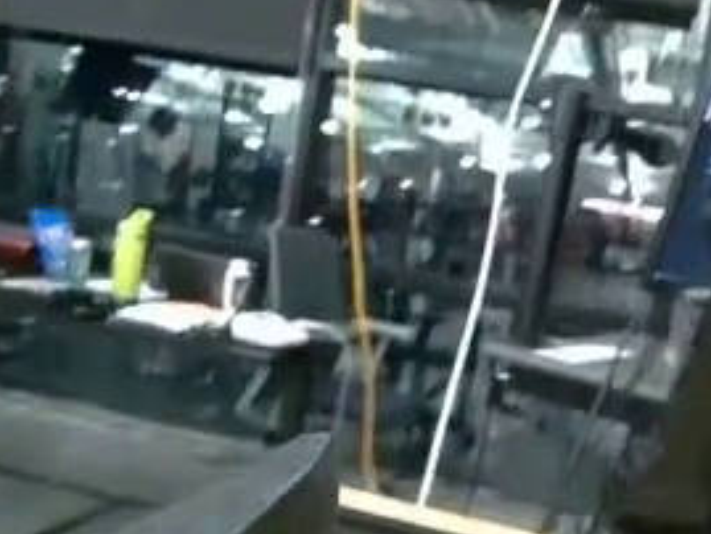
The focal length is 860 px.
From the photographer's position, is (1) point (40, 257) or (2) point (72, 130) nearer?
(1) point (40, 257)

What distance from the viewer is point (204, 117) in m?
3.836

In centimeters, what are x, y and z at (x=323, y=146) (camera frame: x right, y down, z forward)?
(-10.7, -47.9, 357.2)

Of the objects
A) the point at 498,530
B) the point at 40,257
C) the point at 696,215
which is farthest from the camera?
the point at 40,257

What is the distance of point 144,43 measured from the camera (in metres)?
3.704

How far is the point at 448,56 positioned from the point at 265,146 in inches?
34.04

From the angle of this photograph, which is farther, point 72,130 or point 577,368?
point 72,130

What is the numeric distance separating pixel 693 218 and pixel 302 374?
4.658 feet

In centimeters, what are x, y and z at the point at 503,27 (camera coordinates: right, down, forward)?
(60.3, -95.2, 343.2)

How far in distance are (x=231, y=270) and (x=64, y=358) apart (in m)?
1.660

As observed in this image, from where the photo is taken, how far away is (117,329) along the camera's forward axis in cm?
226.9

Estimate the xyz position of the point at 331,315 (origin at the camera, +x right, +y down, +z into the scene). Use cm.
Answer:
(-6.8, 17.5, 305.4)

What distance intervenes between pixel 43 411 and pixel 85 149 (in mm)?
1159

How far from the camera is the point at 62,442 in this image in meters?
3.683

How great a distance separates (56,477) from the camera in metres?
3.251

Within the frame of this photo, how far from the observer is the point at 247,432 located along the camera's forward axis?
12.008 feet

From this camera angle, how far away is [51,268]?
8.490ft

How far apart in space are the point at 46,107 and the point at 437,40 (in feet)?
5.603

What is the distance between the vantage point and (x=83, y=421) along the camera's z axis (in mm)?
3939

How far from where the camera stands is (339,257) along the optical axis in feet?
10.754

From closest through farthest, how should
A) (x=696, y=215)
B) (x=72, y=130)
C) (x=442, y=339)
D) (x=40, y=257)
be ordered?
(x=696, y=215)
(x=40, y=257)
(x=442, y=339)
(x=72, y=130)

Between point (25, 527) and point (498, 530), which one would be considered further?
point (25, 527)

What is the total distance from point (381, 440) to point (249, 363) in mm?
1524
